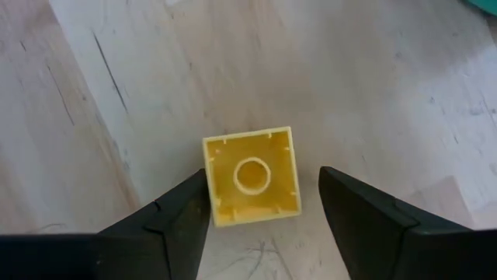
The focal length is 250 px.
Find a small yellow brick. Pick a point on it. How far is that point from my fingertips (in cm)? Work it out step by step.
Where the fingertips would meet: pixel (272, 183), depth ~ 10.9 cm
Small yellow brick: pixel (249, 158), depth ~ 9.6 cm
Forward = object depth - fingertip depth = 9.6 - 10.9 = -1.3 cm
Right of the fingertips ~ -1.0 cm
Down from the fingertips ~ -1.2 cm
Straight-line distance = sqrt(forward**2 + right**2 + down**2) = sqrt((-1.3)**2 + (-1.0)**2 + (-1.2)**2) = 2.0 cm
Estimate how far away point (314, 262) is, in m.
0.12
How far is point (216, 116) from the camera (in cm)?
11.3
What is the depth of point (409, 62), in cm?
11.6
